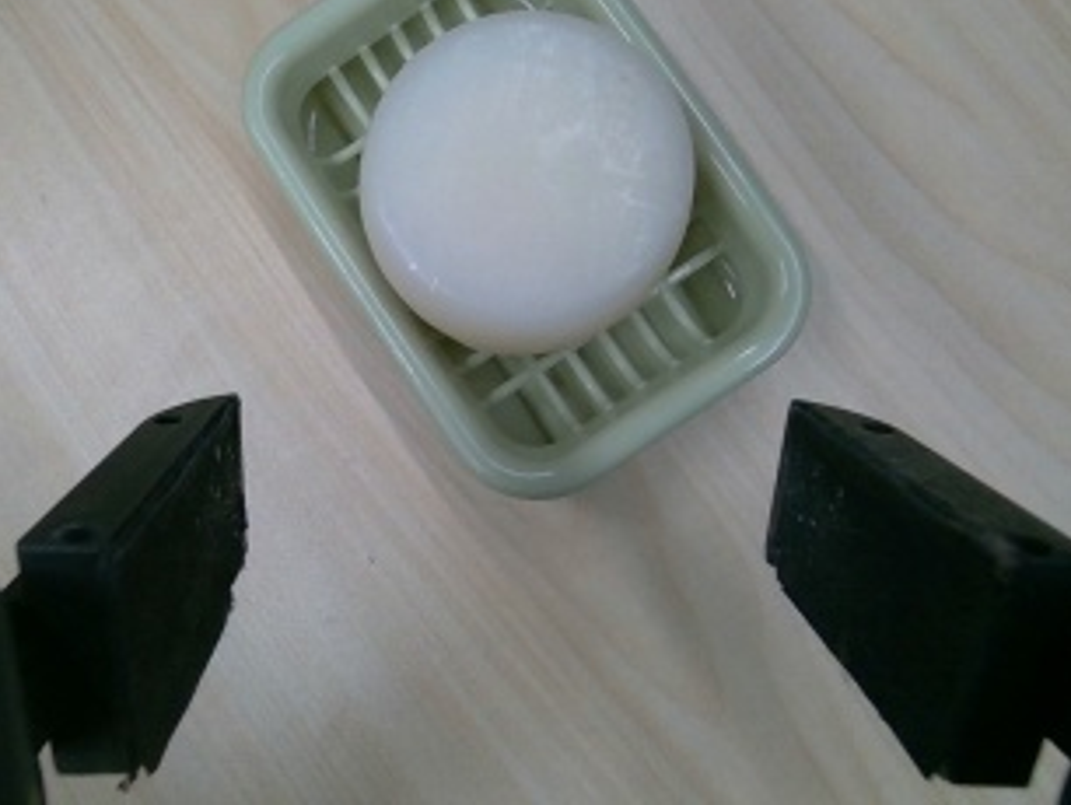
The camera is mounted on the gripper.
(1) how wide the smooth white rounded soap is?
(A) 63 mm
(B) 254 mm
(C) 159 mm
(D) 100 mm
Solution: (A) 63 mm
(2) The pale green soap dish or the smooth white rounded soap, farther from camera?
(A) the smooth white rounded soap
(B) the pale green soap dish
Solution: (B) the pale green soap dish
(3) I need the actual distance from the smooth white rounded soap located at 530,169 to the pale green soap dish located at 544,418, not the on-screen one.
(A) 104 mm
(B) 61 mm
Solution: (B) 61 mm
